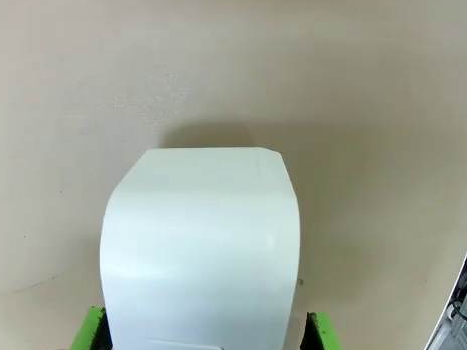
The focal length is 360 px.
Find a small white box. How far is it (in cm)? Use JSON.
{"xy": [200, 260], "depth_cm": 8.8}
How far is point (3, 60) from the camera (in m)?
0.132
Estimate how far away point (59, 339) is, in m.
0.198
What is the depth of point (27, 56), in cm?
13.1
